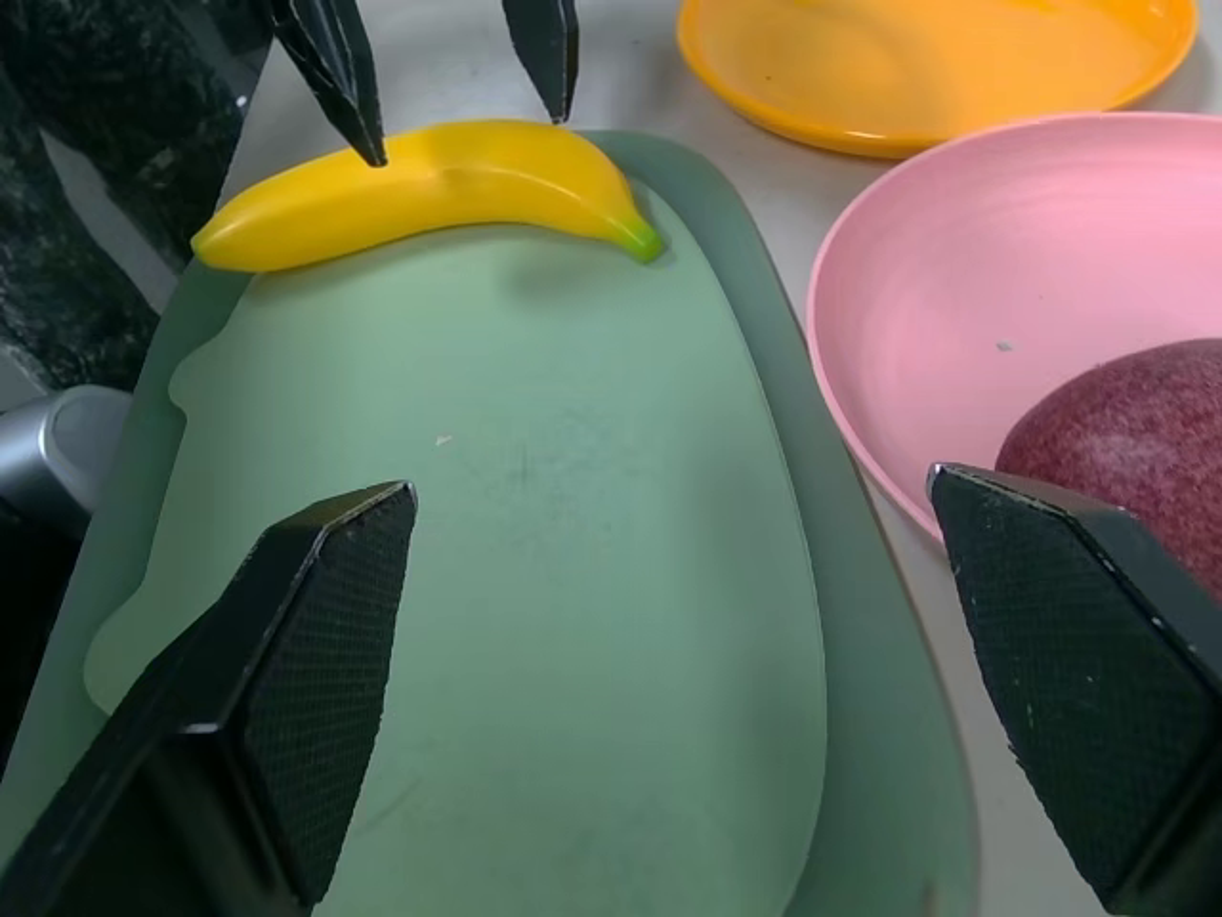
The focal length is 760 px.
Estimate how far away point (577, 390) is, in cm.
22.7
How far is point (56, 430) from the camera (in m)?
0.385
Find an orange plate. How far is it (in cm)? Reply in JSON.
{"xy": [871, 77], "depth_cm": 32.1}
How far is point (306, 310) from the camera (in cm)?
26.5
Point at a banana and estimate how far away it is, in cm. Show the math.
Pixel: (464, 172)
Edge pixels: (230, 200), (629, 189)
Size in the image = sqrt((629 - 230)^2 + (200 - 189)^2) = 399 px
Real size ≈ 13.9 cm
Distance = focal length * real size / size in the image = 760 * 13.9 / 399 = 26.5 cm
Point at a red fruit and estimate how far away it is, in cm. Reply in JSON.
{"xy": [1127, 434], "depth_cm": 15.0}
